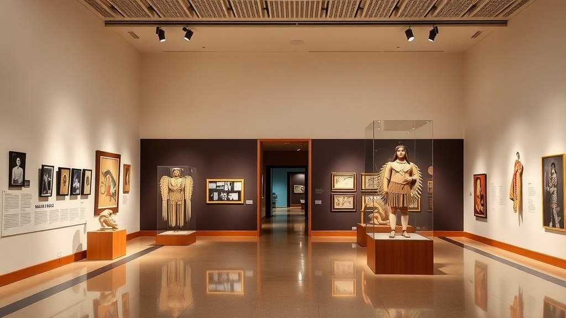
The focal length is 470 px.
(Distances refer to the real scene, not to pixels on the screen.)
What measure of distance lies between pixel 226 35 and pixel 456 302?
32.3ft

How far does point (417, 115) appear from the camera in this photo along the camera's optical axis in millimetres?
15312

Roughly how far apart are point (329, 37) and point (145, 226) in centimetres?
839

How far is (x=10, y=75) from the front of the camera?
8250 mm

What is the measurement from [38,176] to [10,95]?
1700 millimetres

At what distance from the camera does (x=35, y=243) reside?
353 inches

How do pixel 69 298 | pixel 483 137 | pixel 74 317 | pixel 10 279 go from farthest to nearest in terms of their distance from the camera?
pixel 483 137 > pixel 10 279 > pixel 69 298 > pixel 74 317

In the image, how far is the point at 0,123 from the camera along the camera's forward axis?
7.89 metres

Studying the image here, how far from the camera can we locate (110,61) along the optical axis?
42.3 ft

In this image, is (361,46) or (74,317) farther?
(361,46)

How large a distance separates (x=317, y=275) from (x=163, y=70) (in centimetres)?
978

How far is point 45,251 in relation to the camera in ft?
30.6

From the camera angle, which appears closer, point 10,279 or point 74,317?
point 74,317

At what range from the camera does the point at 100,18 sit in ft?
39.8

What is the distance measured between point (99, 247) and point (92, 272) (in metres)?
1.63

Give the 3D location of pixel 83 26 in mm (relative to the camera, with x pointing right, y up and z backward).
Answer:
(-4760, 3162, -11188)

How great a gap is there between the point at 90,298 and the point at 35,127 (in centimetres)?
399

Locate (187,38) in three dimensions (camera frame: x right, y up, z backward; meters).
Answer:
(-2.62, 3.29, -12.77)

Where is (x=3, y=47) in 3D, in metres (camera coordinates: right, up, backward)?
(-4.81, 1.92, -8.05)

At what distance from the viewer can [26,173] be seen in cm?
869

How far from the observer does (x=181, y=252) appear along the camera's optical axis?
11562mm

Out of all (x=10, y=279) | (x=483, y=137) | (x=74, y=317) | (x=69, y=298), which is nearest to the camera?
(x=74, y=317)

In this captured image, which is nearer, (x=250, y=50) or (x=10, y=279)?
(x=10, y=279)
